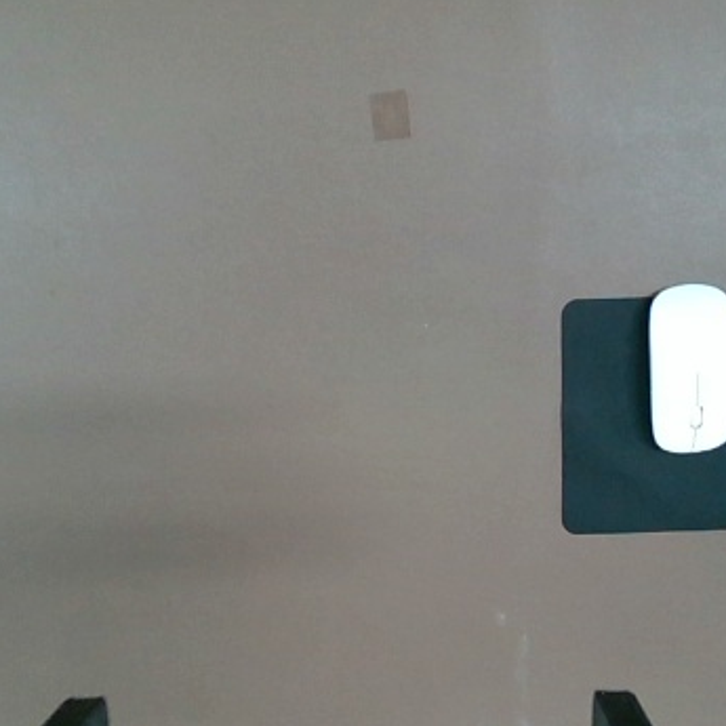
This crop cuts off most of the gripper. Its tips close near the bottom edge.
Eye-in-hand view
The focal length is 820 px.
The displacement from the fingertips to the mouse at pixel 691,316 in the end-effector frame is 194 millimetres right, 84 millimetres up and 373 millimetres forward.
